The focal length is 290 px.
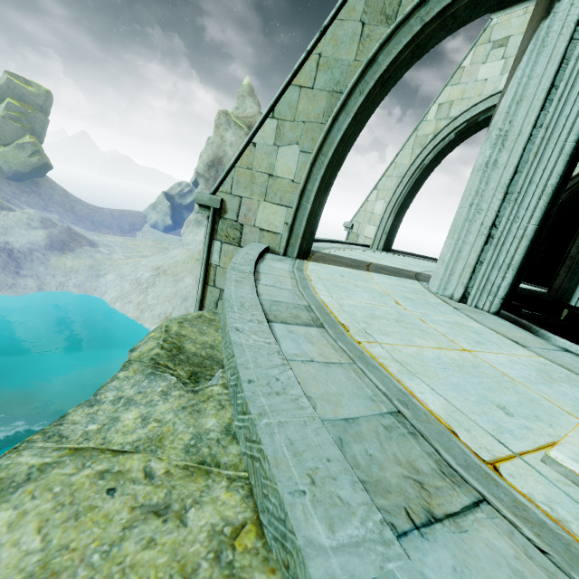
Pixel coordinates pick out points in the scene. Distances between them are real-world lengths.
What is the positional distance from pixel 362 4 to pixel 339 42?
477mm

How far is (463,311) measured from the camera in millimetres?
3812

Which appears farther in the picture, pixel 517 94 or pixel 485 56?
pixel 485 56

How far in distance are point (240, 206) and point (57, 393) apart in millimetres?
29192

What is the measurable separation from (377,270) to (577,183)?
8.57 meters

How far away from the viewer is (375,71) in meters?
3.85

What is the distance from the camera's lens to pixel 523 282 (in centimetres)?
1111

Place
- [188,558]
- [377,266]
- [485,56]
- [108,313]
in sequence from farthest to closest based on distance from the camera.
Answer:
[108,313], [485,56], [377,266], [188,558]

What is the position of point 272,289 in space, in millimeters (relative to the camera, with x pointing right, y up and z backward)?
(-164, 4, -2828)

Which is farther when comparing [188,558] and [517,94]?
[517,94]

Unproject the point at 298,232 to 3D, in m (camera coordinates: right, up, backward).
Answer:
(0.14, 0.89, -4.57)

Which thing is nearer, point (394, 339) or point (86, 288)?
point (394, 339)

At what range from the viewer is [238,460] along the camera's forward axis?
1687mm

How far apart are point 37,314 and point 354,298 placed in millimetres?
39446

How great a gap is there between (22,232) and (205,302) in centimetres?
4589

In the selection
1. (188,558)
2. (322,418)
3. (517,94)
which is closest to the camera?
(188,558)

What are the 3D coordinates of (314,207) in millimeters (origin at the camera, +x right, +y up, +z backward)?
(387, 1273, -4500)

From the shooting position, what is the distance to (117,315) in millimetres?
32969

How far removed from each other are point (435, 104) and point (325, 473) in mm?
10417

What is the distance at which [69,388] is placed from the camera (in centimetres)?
2500

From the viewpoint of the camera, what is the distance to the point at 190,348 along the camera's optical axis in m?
3.04

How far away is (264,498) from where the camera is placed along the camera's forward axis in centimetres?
85

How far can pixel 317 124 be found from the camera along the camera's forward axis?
420 centimetres
